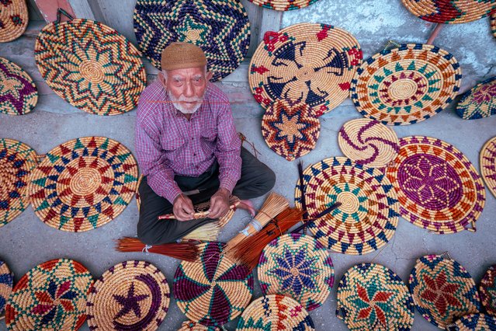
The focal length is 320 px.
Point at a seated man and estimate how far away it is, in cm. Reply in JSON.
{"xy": [190, 150], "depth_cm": 149.4}
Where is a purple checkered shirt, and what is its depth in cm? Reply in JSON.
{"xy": [185, 140], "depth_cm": 145.3}
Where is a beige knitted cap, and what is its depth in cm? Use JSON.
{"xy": [182, 57], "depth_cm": 117.3}
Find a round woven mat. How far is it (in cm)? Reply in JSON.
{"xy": [305, 66], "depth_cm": 191.9}
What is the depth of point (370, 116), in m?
2.08
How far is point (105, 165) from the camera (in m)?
1.90
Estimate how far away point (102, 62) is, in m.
1.82
